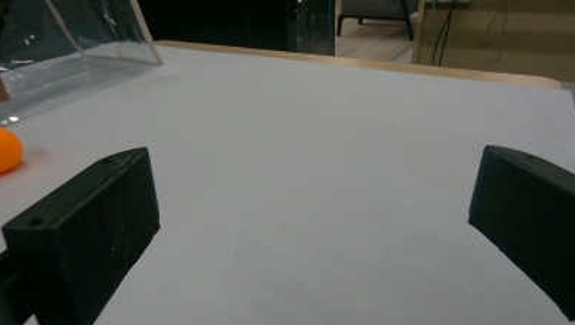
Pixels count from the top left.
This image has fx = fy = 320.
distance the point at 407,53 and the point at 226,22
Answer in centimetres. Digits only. 184.3
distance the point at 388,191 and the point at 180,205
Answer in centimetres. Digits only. 14.7
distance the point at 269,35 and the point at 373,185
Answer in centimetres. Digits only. 163.7
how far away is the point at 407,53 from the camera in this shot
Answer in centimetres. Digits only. 267.5
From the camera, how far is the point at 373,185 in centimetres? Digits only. 23.0
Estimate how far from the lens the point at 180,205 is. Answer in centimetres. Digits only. 22.5
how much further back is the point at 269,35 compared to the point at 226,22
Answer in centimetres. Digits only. 31.5
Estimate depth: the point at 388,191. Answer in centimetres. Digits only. 22.4
